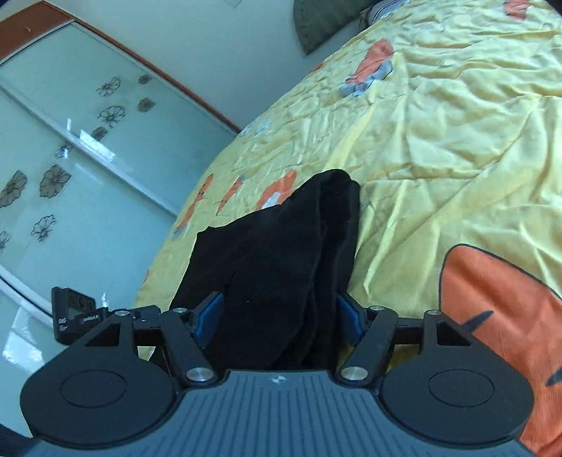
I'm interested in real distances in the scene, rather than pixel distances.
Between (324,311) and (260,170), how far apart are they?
37.1cm

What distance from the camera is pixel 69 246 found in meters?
0.908

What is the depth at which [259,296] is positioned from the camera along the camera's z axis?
0.160m

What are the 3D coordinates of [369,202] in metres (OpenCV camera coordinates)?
(0.067, -0.025, 0.184)

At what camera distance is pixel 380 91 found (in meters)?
0.262

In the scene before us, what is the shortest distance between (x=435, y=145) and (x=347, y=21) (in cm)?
132.2

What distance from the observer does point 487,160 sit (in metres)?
0.112

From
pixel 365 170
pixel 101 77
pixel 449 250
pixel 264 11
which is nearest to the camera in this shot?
pixel 449 250

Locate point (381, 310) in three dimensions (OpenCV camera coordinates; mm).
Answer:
(41, 29, 95)

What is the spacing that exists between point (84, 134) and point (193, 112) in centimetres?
74.8

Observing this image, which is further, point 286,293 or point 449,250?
point 286,293

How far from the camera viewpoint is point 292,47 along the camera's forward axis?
119.1cm

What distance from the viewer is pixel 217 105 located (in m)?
1.623

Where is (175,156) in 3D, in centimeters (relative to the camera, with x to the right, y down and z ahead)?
(-57.6, -45.4, 136.5)

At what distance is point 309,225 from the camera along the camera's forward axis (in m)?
0.167

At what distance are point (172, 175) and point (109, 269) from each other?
598 mm

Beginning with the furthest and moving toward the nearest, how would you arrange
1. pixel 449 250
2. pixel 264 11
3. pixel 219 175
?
1. pixel 264 11
2. pixel 219 175
3. pixel 449 250

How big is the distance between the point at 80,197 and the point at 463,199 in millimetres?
1377

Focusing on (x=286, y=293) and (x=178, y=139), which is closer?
(x=286, y=293)

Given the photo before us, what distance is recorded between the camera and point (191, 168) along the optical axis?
1410mm

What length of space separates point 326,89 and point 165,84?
5.021 feet

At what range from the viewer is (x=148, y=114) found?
132.2 cm

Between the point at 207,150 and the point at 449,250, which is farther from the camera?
the point at 207,150
